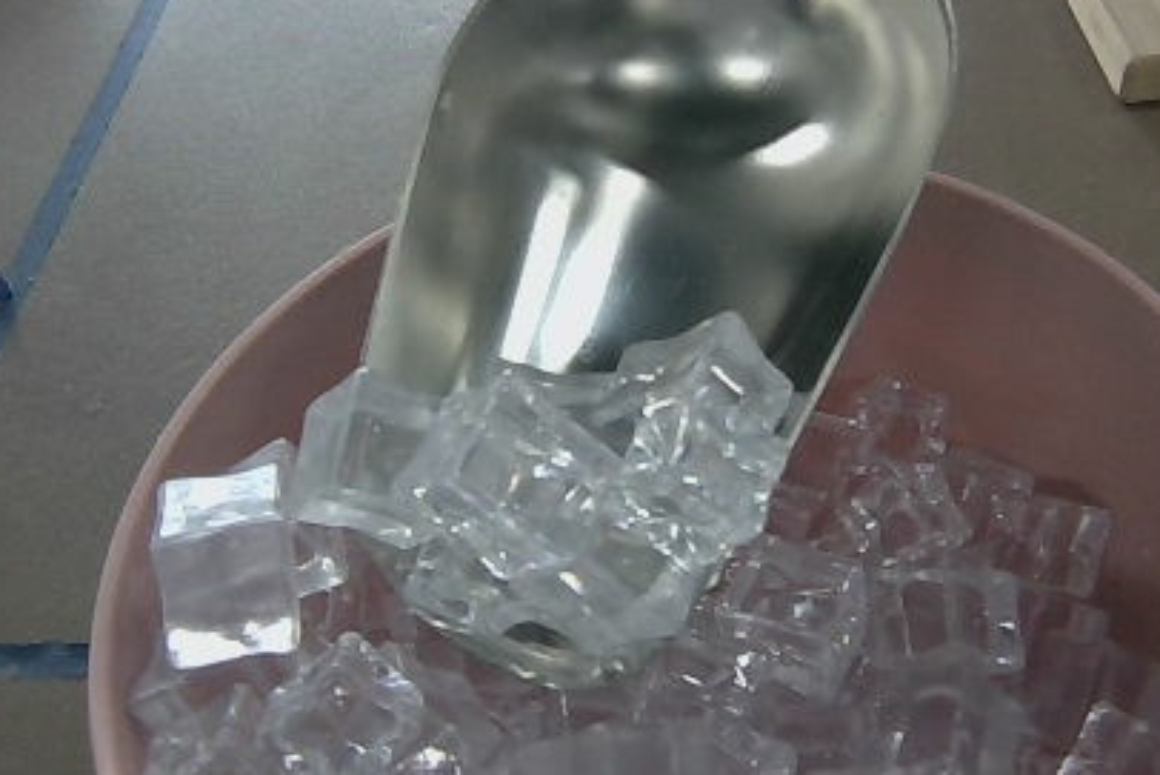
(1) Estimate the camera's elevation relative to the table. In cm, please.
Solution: Approx. 28.0 cm
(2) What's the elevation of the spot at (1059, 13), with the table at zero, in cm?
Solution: Approx. 0.0 cm
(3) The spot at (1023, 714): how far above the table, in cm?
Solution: Approx. 5.4 cm
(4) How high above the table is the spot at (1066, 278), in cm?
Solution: Approx. 8.4 cm
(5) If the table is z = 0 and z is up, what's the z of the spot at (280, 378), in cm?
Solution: Approx. 8.6 cm
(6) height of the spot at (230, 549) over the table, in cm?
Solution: Approx. 9.9 cm
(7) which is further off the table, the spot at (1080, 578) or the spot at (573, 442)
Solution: The spot at (573, 442)
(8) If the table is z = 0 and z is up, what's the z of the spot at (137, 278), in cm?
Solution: Approx. 0.0 cm
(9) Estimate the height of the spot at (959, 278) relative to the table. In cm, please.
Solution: Approx. 7.6 cm
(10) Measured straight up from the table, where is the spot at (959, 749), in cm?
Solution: Approx. 5.7 cm
